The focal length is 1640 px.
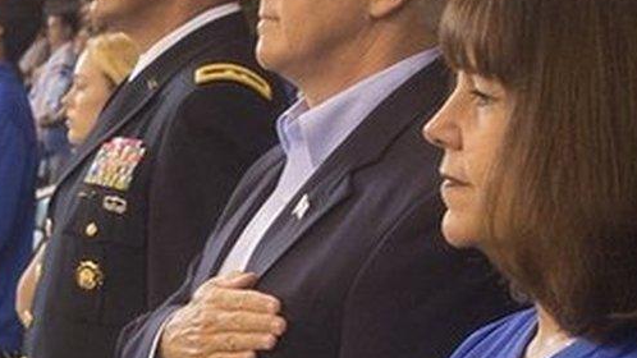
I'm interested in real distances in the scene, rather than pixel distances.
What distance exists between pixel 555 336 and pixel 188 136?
89 cm

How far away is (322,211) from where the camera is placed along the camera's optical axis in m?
1.37

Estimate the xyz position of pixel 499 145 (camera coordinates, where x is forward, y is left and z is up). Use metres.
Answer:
(0.91, -0.10, 0.02)

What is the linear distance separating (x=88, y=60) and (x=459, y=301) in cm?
141

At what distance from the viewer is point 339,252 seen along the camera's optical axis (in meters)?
1.32

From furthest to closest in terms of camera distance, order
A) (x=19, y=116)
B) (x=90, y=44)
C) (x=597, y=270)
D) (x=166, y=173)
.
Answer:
(x=19, y=116)
(x=90, y=44)
(x=166, y=173)
(x=597, y=270)

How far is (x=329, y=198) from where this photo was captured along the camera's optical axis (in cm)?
137

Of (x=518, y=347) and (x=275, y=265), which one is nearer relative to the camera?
(x=518, y=347)

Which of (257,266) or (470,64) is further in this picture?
(257,266)

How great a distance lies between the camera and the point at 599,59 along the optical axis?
34.4 inches

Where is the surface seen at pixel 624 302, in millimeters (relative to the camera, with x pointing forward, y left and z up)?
(861, -158, -64)

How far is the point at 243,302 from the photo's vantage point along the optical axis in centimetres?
134

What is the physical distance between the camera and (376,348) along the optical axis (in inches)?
49.2

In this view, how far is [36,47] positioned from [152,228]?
235 inches

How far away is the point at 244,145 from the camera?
181cm

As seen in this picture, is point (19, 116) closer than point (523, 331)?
No

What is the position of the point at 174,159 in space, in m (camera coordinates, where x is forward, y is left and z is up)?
(1.79, 0.16, 0.02)

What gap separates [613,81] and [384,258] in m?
0.44

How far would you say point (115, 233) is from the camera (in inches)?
71.8

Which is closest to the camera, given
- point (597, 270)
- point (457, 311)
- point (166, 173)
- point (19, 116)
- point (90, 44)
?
point (597, 270)

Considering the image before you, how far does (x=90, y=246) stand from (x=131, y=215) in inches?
2.5

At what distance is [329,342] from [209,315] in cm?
12

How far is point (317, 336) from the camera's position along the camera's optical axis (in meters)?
1.31
